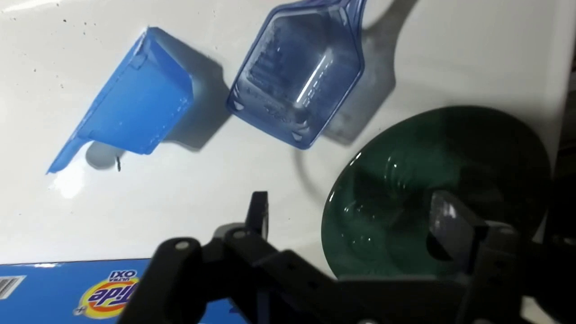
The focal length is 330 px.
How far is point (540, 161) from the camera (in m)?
0.321
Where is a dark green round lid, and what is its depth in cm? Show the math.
Location: (462, 150)
Edges: (322, 246), (542, 143)
Span in pixels = √((542 - 322)² + (246 - 143)²) = 243 px
True span ≈ 23.2 cm
Depth = focal length · true span / span in pixels = 330 · 23.2 / 243 = 31.5 cm
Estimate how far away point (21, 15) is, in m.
0.225
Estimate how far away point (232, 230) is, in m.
0.119
